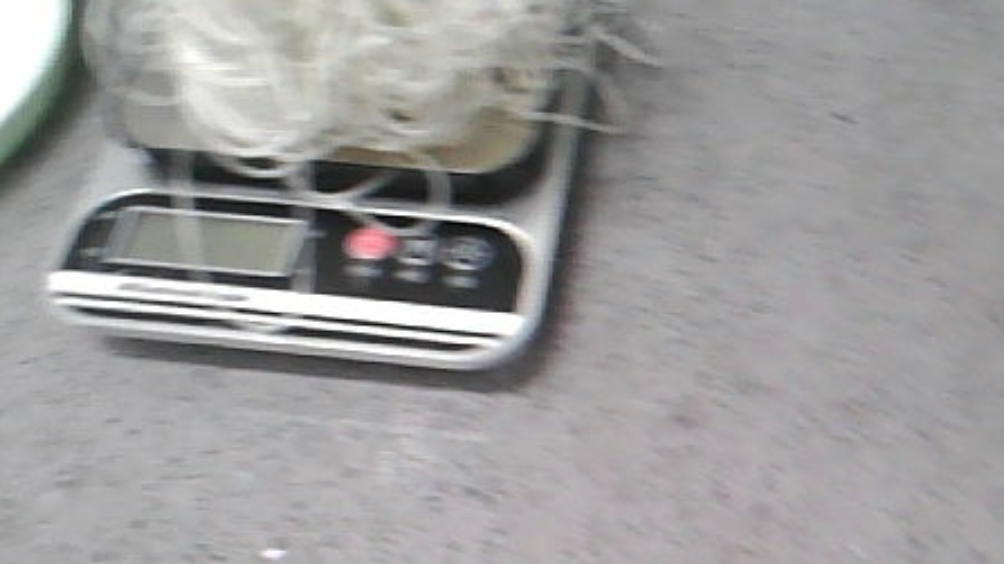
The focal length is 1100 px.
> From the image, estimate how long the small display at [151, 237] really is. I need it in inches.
2.2 inches.
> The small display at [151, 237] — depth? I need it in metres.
0.336 metres.
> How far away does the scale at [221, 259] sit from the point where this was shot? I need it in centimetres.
33.0 centimetres.
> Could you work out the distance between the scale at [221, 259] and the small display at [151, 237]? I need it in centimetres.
2.5 centimetres.
